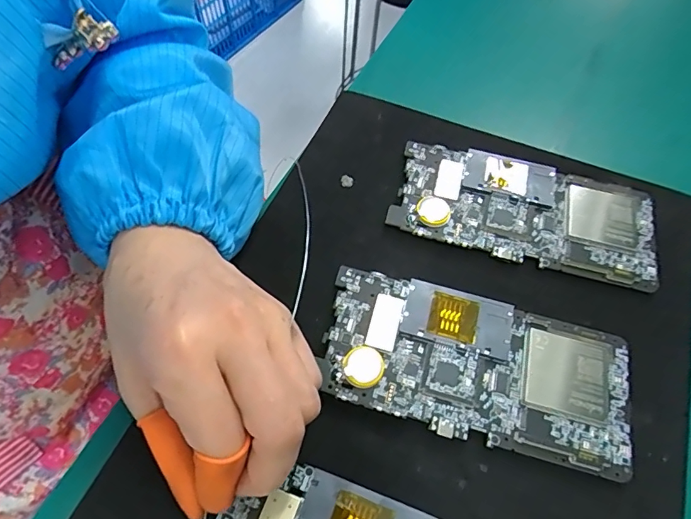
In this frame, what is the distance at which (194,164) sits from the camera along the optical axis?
0.747ft

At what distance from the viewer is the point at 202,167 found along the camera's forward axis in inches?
9.03

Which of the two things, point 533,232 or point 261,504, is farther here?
point 533,232

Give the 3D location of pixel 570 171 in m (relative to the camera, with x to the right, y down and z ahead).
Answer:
(0.141, -0.055, 0.291)

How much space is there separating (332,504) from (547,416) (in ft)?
0.357

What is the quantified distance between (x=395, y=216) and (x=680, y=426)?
6.90 inches

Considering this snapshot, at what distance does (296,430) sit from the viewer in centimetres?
16.6

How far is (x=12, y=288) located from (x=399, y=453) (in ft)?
0.735

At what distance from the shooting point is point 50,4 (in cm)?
19.5

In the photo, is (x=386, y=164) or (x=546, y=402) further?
(x=386, y=164)

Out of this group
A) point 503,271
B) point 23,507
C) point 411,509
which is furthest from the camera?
point 23,507

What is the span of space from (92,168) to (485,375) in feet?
0.699

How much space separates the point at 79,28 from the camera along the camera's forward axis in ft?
0.643

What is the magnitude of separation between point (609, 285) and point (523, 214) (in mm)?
61

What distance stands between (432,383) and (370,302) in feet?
0.173

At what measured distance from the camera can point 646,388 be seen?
0.228m

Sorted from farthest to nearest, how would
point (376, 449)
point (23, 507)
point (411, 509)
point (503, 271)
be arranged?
point (23, 507) → point (503, 271) → point (376, 449) → point (411, 509)

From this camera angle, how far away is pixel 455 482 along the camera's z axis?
0.696ft

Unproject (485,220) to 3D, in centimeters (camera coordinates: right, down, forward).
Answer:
(8.3, -2.3, 27.4)

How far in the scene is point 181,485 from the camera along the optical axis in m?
0.189

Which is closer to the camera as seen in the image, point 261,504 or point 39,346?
point 261,504

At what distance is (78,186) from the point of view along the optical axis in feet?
0.718

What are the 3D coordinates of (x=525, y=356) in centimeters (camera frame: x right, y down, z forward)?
(9.1, 4.9, 23.5)
